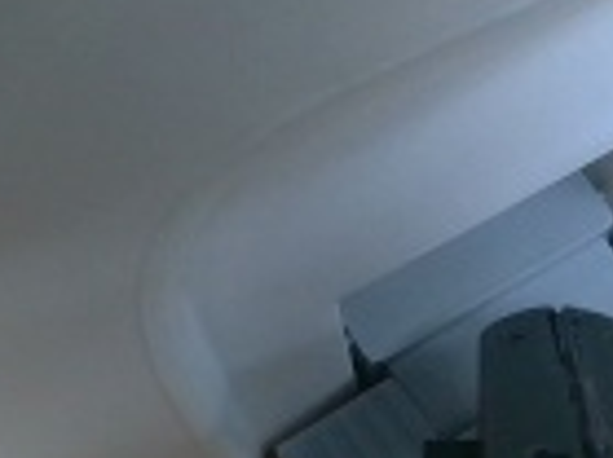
point x=59, y=235 observed depth: 6.0 cm
nearest pick (point x=518, y=169, point x=244, y=33): point x=244, y=33
point x=319, y=222 depth (from camera): 7.8 cm
